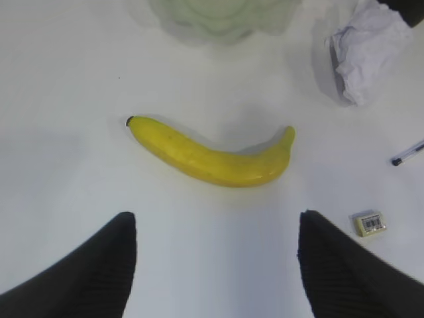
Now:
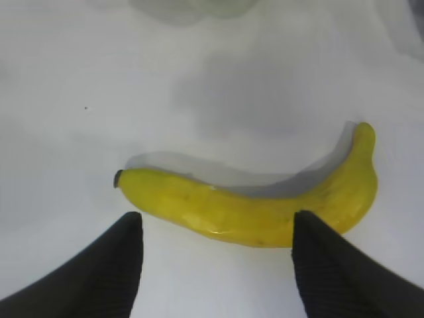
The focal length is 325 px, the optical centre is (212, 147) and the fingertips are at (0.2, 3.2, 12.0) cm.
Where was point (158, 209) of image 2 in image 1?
[150, 141]
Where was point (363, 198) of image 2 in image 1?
[279, 167]
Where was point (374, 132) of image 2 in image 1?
[295, 132]
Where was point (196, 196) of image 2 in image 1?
[176, 138]
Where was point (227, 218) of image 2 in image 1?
[192, 154]
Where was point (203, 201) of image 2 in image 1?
[180, 141]
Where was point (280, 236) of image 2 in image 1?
[220, 172]
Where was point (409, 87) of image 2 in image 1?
[322, 113]
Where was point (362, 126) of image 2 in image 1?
[288, 128]
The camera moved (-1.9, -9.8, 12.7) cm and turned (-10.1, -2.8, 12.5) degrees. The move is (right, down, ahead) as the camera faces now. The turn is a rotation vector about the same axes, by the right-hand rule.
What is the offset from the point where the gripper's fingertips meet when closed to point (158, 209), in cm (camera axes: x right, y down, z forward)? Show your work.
In image 1: (150, 141)
Lens distortion: small
Corrected for the turn = (150, 141) rotated by (10.1, 2.8, -12.5) degrees = (159, 96)
Disparity in y = 96 - 209 = -113 px
Pixels from centre = 96 - 147 = -51 px
Depth = (focal length × move down - pixels from centre × move ahead) / disparity = (325 × (-9.8) - (-51) × 12.7) / (-113) = (-3185 - (-647.7)) / (-113) = -2537.3 / (-113) = 22.5 cm
Right of the camera = (x - centre x) × depth / focal length = (158 - 212) × 22.5 / 325 = -3.7 cm
Down from the camera = (y - centre y) × depth / focal length = (209 - 147) × 22.5 / 325 = 4.3 cm
From the fingertips = (right, down, depth) - fingertips = (-3.7, 4.3, 22.5) - (0.2, 3.2, 12.0) = (-3.9, 1.1, 10.5) cm
If I closed now, would that point be between the fingertips? no
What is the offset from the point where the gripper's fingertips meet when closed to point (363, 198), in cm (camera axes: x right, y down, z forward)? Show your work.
In image 1: (279, 167)
Lens distortion: small
Corrected for the turn = (279, 167) rotated by (10.1, 2.8, -12.5) degrees = (293, 93)
Disparity in y = 93 - 198 = -105 px
Pixels from centre = 93 - 147 = -54 px
Depth = (focal length × move down - pixels from centre × move ahead) / disparity = (325 × (-9.8) - (-54) × 12.7) / (-105) = (-3185 - (-685.8)) / (-105) = -2499.2 / (-105) = 23.8 cm
Right of the camera = (x - centre x) × depth / focal length = (363 - 212) × 23.8 / 325 = 11.1 cm
Down from the camera = (y - centre y) × depth / focal length = (198 - 147) × 23.8 / 325 = 3.7 cm
From the fingertips = (right, down, depth) - fingertips = (11.1, 3.7, 23.8) - (0.2, 3.2, 12.0) = (10.9, 0.5, 11.8) cm
If I closed now, would that point be between the fingertips? no
